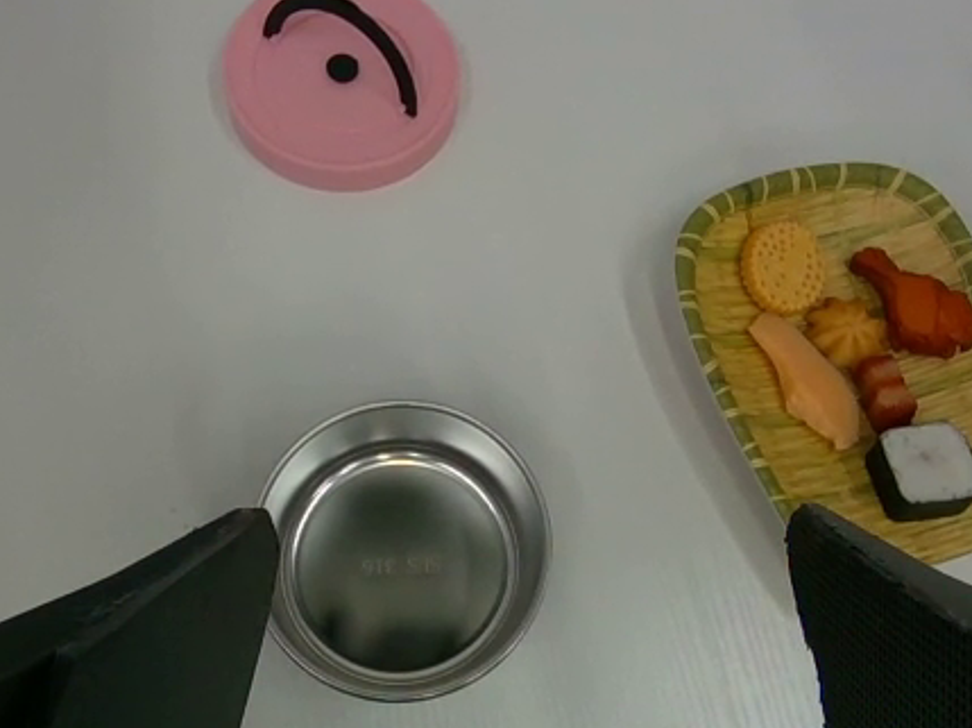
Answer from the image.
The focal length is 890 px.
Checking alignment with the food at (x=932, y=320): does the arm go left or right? From what I can see, right.
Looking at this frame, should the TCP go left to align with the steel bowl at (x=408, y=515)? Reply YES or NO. YES.
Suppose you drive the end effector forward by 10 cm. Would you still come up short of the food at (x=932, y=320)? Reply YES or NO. YES.
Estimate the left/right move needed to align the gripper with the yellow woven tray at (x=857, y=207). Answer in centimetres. 17 cm to the right, more or less.
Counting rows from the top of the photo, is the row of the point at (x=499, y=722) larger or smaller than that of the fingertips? The row number is larger for the point at (x=499, y=722).
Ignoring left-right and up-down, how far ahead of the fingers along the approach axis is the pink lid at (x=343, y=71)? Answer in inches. Around 14 in forward.
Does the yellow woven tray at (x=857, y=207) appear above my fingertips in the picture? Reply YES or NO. YES.
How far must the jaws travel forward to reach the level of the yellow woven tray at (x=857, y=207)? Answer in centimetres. The yellow woven tray at (x=857, y=207): 30 cm.
